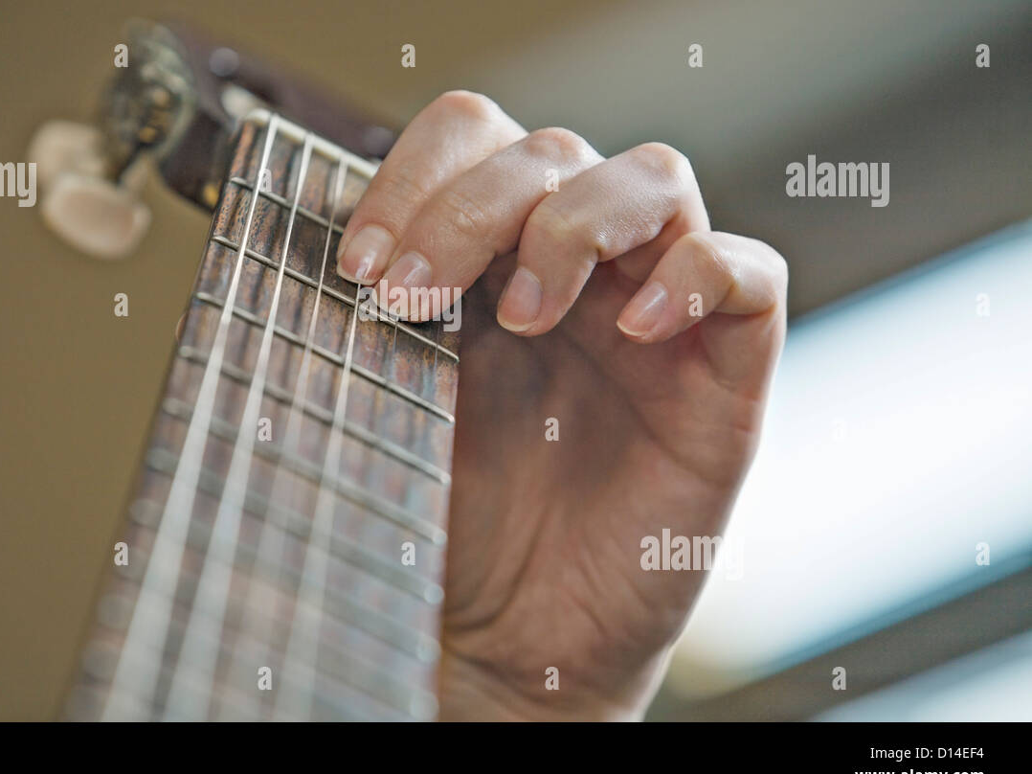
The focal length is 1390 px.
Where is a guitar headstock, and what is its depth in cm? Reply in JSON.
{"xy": [171, 132], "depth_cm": 42.1}
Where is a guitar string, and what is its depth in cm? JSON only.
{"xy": [176, 517], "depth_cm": 27.2}
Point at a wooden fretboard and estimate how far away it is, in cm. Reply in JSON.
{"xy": [281, 476], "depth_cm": 30.1}
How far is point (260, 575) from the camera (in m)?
0.28
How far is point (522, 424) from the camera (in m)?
0.45
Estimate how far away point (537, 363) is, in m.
0.44
